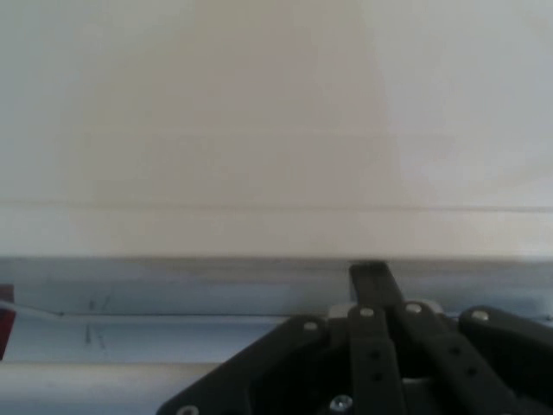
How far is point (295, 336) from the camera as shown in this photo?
12.4 cm

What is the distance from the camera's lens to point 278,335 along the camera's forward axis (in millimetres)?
125

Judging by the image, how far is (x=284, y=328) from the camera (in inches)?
5.05

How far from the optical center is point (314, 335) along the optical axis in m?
0.125

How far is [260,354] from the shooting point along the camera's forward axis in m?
0.118
